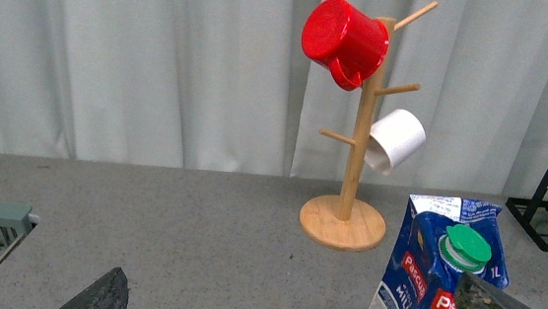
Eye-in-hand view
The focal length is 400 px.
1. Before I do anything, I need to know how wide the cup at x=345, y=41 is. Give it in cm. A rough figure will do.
6 cm.
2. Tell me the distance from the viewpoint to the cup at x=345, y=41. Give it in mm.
395 mm.
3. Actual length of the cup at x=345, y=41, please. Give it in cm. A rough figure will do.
9 cm.
